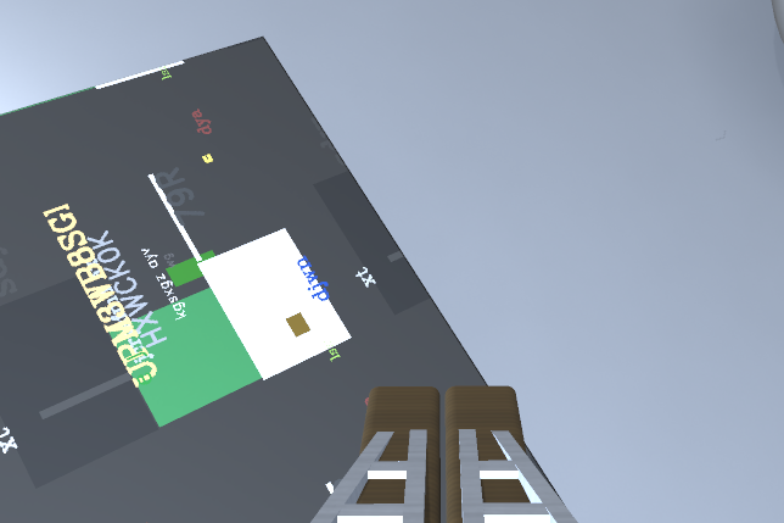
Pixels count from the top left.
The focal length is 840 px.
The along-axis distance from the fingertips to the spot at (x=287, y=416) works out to 60 mm.
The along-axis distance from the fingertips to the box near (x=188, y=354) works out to 66 mm.
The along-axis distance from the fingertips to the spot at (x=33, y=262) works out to 74 mm.
